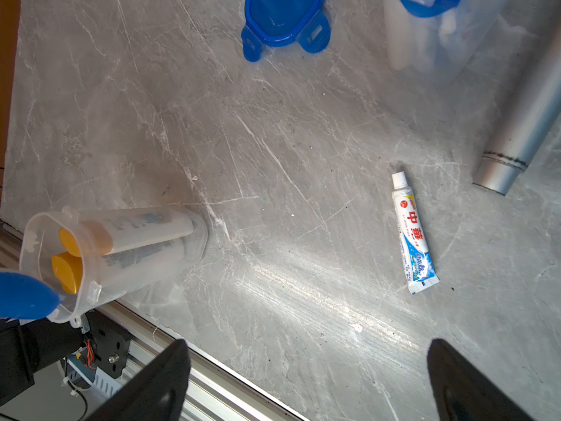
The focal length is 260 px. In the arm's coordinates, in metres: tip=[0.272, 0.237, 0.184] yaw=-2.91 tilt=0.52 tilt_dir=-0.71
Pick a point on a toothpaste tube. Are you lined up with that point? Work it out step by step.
Toothpaste tube: pixel (421, 275)
Where the gripper would land: (363, 252)
Offset right in the image ≈ 0.052 m
Offset up in the image ≈ -0.013 m
Image right, in the arm's axes = (cos(yaw), sin(yaw)) = (cos(-2.91), sin(-2.91)) = (-0.973, -0.230)
Image up, in the arm's axes = (-sin(yaw), cos(yaw)) = (0.230, -0.973)
Move = offset right × image right + offset up × image up = 0.052 × (-0.973, -0.230) + (-0.013) × (0.230, -0.973) = (-0.054, 0.001) m
Target = tip + move = (0.272, 0.237) + (-0.054, 0.001) = (0.218, 0.238) m
Distance to move = √((-0.054)² + 0.001²) = 0.054 m
Lined up (within 0.02 m)? 0.054 ≥ 0.02, so no
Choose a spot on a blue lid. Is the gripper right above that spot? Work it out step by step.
Blue lid: pixel (284, 17)
Where the gripper would land: (363, 252)
Offset right in the image ≈ -0.082 m
Offset up in the image ≈ 0.222 m
Image right, in the arm's axes = (cos(yaw), sin(yaw)) = (cos(-2.91), sin(-2.91)) = (-0.973, -0.230)
Image up, in the arm's axes = (-sin(yaw), cos(yaw)) = (0.230, -0.973)
Move = offset right × image right + offset up × image up = -0.082 × (-0.973, -0.230) + 0.222 × (0.230, -0.973) = (0.131, -0.197) m
Target = tip + move = (0.272, 0.237) + (0.131, -0.197) = (0.403, 0.040) m
Distance to move = √(0.131² + (-0.197)²) = 0.237 m
Lined up (within 0.02 m)? 0.237 ≥ 0.02, so no
